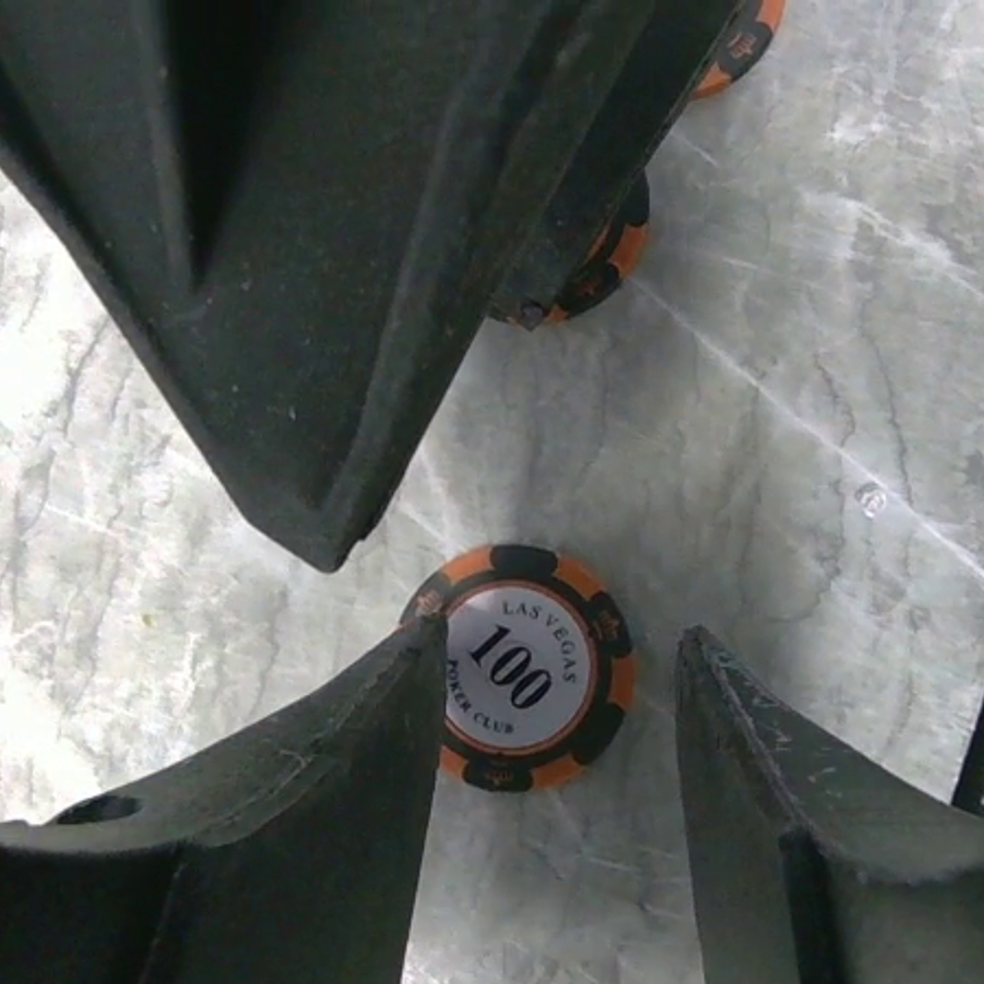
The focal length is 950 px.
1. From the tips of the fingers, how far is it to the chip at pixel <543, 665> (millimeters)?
6 millimeters
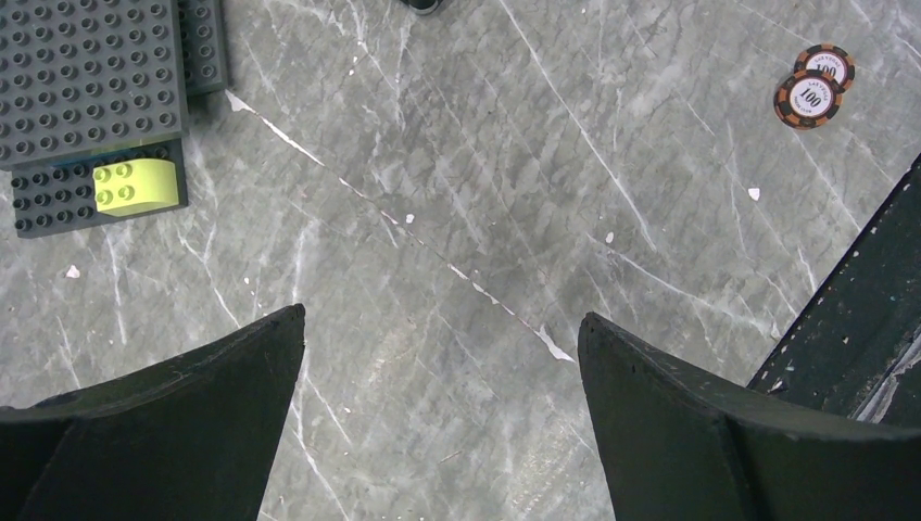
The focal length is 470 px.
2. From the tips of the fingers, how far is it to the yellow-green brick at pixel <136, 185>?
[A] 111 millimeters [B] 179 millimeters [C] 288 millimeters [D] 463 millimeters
C
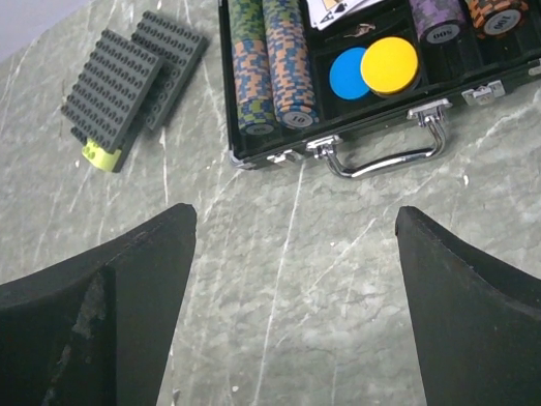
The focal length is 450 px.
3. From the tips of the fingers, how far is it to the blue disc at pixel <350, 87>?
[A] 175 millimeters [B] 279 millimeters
B
